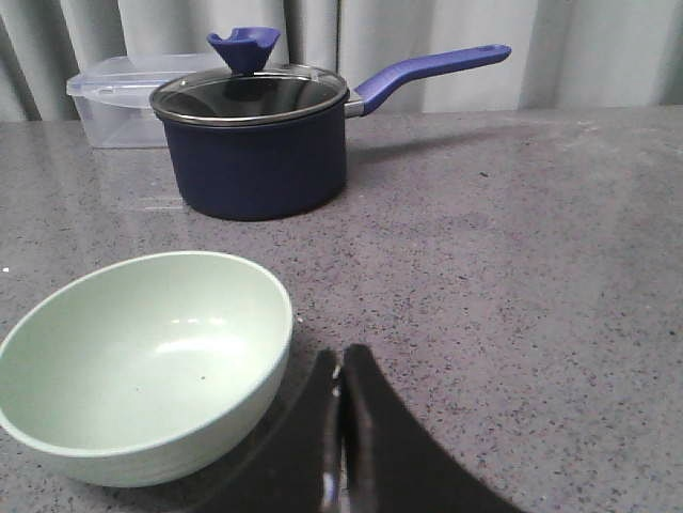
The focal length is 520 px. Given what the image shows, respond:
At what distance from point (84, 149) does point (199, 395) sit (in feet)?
1.47

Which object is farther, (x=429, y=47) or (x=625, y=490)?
(x=429, y=47)

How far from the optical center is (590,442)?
10.15 inches

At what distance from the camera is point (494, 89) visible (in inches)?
27.48

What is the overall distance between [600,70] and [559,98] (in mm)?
57

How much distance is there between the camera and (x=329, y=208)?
0.46 m

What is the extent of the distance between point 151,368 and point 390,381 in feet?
0.43

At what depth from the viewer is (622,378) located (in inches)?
11.22

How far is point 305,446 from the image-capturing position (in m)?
0.08

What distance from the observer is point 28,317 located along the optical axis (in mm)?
262

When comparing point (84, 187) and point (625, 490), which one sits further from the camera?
point (84, 187)

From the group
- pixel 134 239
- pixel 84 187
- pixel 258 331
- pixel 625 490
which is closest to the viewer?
pixel 625 490

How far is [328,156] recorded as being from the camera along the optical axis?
0.46 m

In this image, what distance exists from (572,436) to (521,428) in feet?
0.08

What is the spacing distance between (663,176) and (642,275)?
0.19 meters

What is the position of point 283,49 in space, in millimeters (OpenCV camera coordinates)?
(-70, -249, 677)

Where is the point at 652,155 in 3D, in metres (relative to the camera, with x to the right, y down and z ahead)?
(0.319, -0.090, 0.537)

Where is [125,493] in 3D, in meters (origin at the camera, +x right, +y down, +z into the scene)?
(-0.099, 0.115, 0.245)

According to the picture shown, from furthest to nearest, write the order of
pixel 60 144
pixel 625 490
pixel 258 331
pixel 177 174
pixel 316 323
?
1. pixel 60 144
2. pixel 177 174
3. pixel 316 323
4. pixel 258 331
5. pixel 625 490

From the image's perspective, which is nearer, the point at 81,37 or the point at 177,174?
the point at 177,174

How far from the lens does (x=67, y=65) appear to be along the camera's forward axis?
2.353 ft

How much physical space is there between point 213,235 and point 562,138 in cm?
40.5

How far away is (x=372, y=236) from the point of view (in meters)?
0.42
